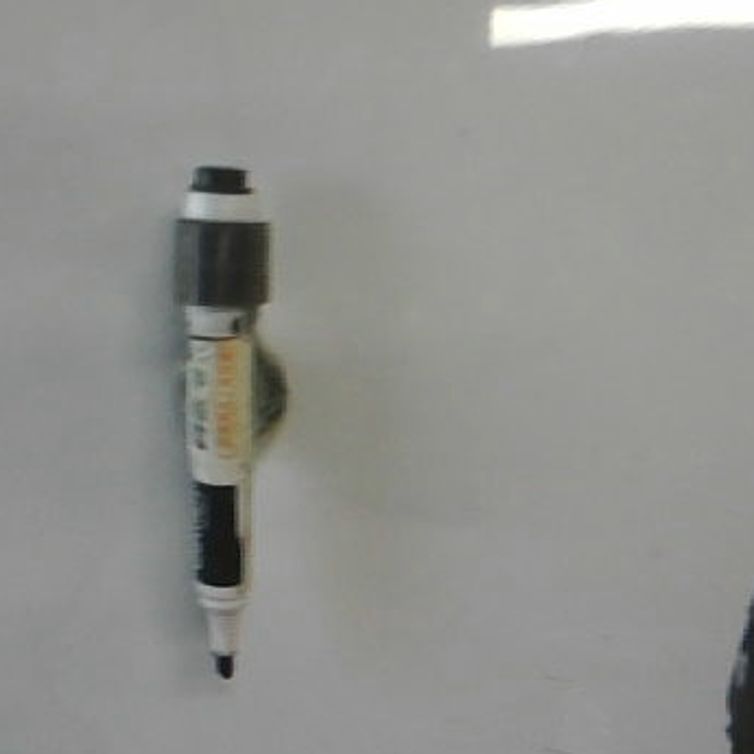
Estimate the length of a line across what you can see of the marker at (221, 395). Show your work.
Physical size ≈ 14.0 cm
Edges: (221, 167), (221, 676)
Size in the image = 676 − 167 = 509 px
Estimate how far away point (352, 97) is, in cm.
27.8
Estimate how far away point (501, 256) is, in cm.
28.8
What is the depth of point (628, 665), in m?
0.320
